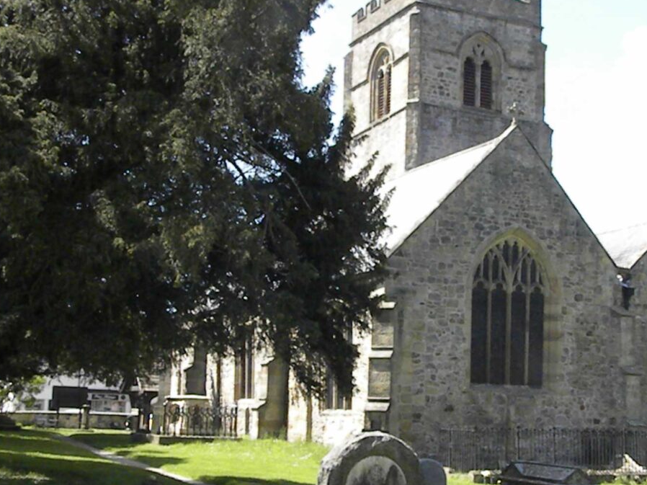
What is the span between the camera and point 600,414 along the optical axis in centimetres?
2715

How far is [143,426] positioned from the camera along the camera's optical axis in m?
39.5

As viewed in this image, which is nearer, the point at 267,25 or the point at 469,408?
the point at 267,25

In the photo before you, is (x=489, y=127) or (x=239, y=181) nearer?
(x=239, y=181)

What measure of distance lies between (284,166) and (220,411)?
19.1 metres

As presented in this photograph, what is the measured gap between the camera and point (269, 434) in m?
30.3

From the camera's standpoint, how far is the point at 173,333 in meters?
14.9

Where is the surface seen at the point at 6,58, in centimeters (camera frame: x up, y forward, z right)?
(272, 1487, -469)

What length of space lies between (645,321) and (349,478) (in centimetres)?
2281

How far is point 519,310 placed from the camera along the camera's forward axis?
26950 millimetres

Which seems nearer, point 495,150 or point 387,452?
point 387,452

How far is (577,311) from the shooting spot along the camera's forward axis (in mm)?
27349

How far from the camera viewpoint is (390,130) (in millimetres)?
41509

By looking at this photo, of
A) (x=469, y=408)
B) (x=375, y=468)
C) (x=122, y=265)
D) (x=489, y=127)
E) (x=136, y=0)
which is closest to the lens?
(x=375, y=468)

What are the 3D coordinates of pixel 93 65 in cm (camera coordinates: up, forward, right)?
(266, 1508, -346)

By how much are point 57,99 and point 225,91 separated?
2.84 m

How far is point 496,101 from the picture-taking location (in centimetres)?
4186

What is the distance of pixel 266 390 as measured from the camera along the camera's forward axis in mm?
30745

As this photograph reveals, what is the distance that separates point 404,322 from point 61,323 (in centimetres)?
1243

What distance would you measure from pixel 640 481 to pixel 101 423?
27105 millimetres

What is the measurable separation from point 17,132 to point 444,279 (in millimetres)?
14289

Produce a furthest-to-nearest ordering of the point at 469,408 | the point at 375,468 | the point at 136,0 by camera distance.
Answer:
the point at 469,408 → the point at 136,0 → the point at 375,468

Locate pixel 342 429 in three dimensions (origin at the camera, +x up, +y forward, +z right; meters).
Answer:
(-5.06, 26.83, 0.52)
